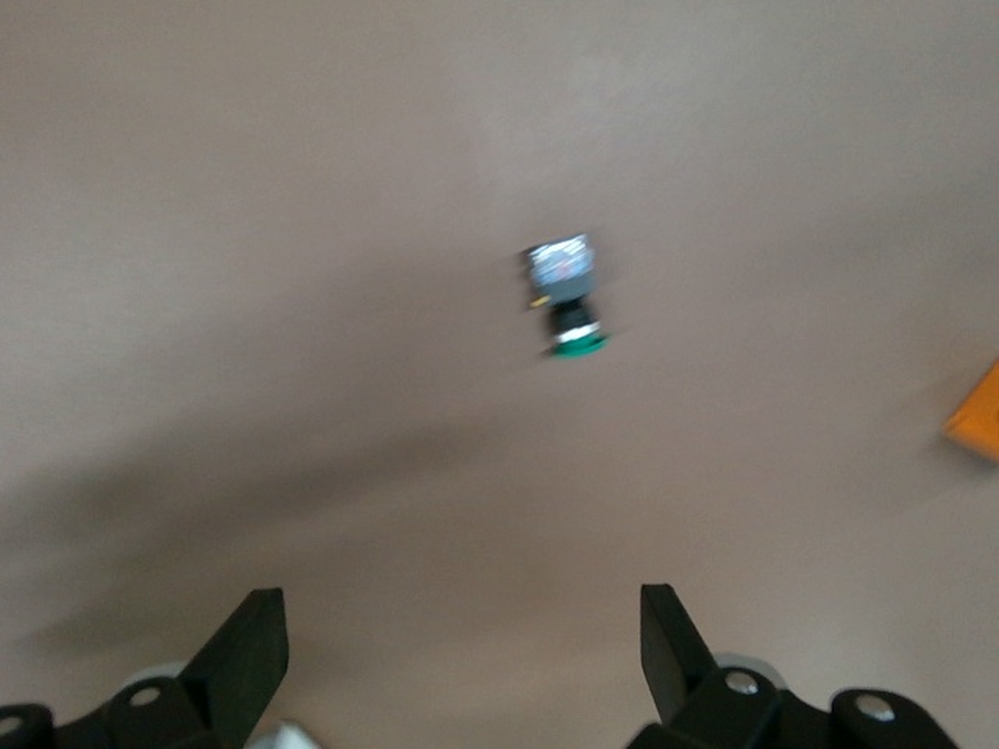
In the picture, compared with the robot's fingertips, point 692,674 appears lower.
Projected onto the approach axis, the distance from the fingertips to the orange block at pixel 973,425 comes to 272 mm.
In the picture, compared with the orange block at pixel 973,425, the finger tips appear lower.
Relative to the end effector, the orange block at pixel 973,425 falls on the right.
